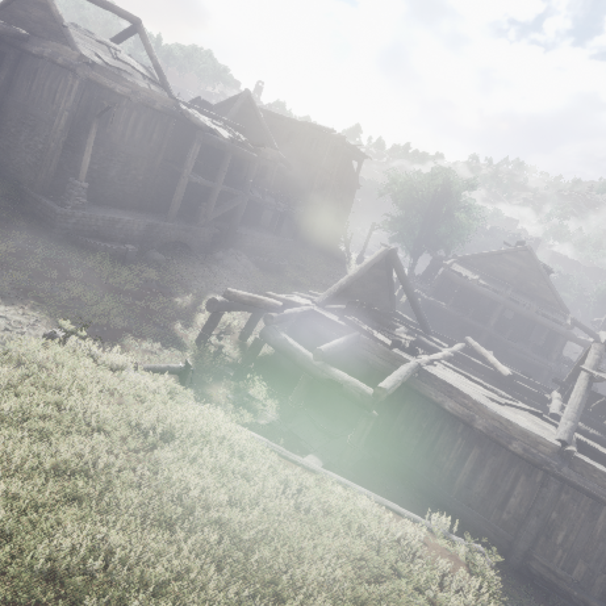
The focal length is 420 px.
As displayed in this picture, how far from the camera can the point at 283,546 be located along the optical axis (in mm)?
5006

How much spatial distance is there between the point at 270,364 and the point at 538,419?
955 centimetres

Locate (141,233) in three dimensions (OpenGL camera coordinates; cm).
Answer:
(-759, 339, -2030)

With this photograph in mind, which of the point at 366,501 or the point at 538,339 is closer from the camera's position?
the point at 366,501

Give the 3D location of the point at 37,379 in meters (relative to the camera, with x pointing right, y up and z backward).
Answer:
(-3.62, -1.01, -6.15)

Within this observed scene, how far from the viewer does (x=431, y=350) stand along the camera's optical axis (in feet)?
59.5

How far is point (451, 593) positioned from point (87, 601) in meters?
4.32

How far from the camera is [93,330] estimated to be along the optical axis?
13889mm

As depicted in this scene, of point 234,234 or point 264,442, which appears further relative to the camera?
point 234,234

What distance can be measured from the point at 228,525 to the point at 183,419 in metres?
1.64

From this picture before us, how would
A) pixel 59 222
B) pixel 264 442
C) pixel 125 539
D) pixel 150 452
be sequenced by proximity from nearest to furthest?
pixel 125 539, pixel 150 452, pixel 264 442, pixel 59 222

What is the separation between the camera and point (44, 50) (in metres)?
18.2

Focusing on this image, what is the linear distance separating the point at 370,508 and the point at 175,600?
10.7ft

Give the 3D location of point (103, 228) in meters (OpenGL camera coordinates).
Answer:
(-8.62, 3.35, -18.74)

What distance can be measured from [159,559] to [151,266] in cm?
1689

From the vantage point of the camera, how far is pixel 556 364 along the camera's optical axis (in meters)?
27.0

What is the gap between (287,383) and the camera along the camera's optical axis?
53.0ft

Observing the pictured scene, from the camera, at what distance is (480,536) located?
12.3m

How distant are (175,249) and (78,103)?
307 inches

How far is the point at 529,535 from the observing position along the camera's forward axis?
1168 cm

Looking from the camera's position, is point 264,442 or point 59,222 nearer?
point 264,442

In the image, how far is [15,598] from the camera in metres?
3.68

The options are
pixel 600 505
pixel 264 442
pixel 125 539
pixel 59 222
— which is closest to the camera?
pixel 125 539
